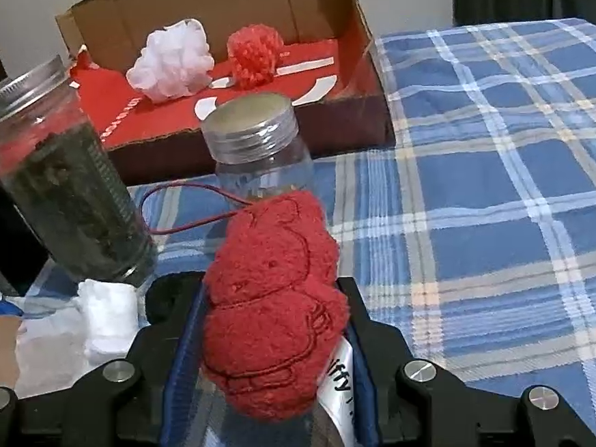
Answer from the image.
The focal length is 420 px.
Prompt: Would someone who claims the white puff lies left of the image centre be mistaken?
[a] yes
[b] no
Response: b

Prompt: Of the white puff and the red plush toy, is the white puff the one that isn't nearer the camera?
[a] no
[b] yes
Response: b

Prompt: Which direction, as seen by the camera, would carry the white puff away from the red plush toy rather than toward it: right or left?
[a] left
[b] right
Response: a

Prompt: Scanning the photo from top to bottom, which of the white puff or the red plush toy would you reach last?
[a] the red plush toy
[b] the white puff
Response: a

